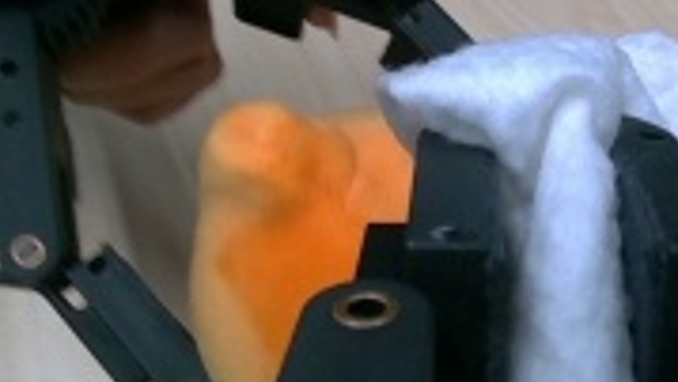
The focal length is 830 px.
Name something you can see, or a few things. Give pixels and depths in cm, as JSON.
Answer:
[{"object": "wipe", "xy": [566, 107], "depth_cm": 9.1}, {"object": "plush", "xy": [270, 194], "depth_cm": 11.9}]

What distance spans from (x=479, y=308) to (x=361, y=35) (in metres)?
0.26

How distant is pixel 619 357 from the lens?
0.259 ft

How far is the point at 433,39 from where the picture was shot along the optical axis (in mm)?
166

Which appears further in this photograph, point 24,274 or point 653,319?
point 24,274

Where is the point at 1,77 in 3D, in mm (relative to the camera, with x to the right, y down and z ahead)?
(-58, -20, 153)

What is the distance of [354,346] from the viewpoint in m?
0.07

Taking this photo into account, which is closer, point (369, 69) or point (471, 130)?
point (471, 130)

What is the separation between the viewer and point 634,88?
0.345 ft

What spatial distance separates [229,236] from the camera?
118 millimetres

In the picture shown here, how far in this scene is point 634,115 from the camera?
10.2 centimetres

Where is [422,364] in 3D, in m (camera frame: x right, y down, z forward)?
(0.006, 0.013, 0.062)

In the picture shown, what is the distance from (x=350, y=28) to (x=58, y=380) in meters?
0.17

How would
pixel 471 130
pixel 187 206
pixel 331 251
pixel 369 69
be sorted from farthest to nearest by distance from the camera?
1. pixel 369 69
2. pixel 187 206
3. pixel 331 251
4. pixel 471 130

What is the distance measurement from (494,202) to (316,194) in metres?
0.04

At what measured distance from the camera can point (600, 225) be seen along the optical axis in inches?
3.33

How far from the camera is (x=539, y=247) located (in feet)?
0.28

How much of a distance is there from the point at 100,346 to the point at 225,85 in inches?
6.98
